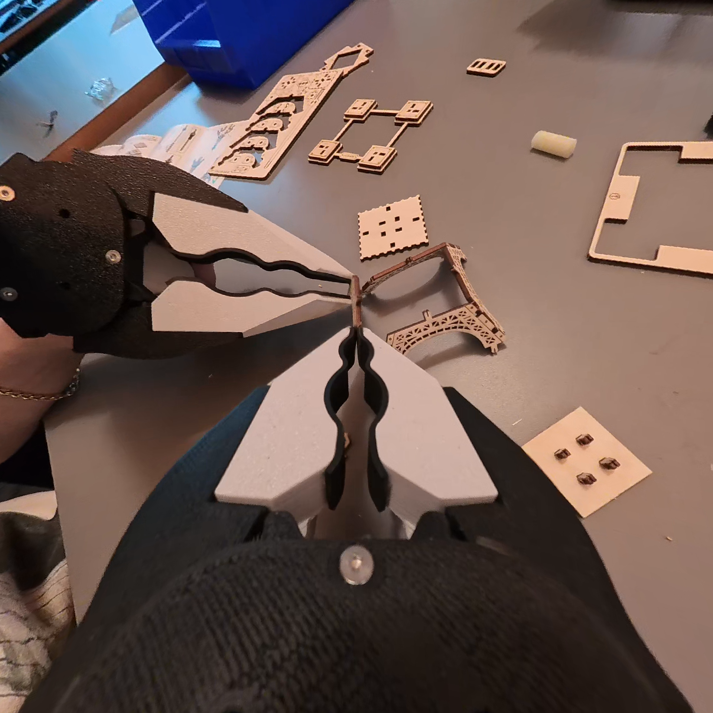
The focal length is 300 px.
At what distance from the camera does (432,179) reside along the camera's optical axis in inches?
8.72

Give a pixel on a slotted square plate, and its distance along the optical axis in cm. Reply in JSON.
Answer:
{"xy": [391, 227], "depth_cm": 21.0}

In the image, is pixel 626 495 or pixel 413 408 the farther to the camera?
pixel 626 495

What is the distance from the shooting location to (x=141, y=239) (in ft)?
0.469

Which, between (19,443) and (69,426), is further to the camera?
(19,443)

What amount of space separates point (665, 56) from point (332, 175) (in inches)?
9.55

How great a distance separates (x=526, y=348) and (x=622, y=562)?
90mm

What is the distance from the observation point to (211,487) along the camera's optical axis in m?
0.065

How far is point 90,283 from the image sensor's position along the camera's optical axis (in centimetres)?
13.1

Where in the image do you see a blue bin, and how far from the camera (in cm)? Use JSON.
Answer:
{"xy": [239, 38], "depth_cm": 34.2}

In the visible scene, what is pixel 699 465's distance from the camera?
11.4 cm

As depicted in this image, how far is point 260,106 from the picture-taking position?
35.0 centimetres

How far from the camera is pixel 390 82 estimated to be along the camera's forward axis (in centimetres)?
29.6

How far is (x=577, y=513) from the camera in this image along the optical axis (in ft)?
0.391

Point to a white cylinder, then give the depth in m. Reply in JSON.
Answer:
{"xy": [553, 148], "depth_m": 0.192}

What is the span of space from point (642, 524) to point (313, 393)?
0.133 meters

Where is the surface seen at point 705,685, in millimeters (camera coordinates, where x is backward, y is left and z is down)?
(-93, -108, 102)

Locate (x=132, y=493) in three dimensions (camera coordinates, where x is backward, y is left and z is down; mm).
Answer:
(-185, 139, 85)

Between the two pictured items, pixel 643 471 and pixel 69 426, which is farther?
pixel 69 426

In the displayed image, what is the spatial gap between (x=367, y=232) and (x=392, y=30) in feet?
1.012
